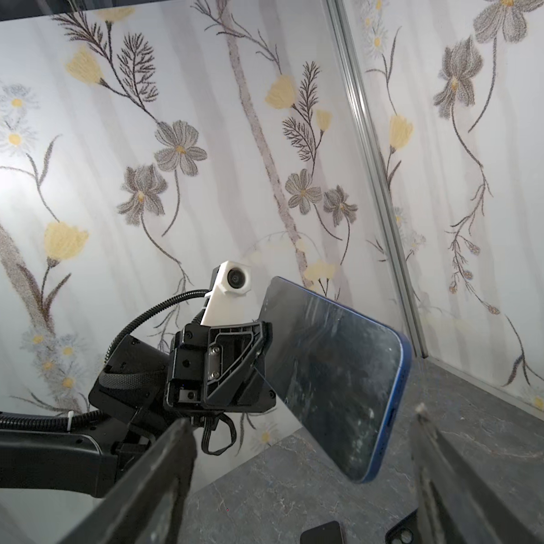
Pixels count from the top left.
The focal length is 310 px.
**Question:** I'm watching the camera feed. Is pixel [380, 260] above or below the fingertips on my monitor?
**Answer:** above

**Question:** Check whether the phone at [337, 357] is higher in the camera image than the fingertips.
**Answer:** yes

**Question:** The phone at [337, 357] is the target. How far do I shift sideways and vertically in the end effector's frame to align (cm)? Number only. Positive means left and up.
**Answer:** [-2.5, -4.1]

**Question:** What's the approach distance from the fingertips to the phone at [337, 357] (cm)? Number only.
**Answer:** 7.5

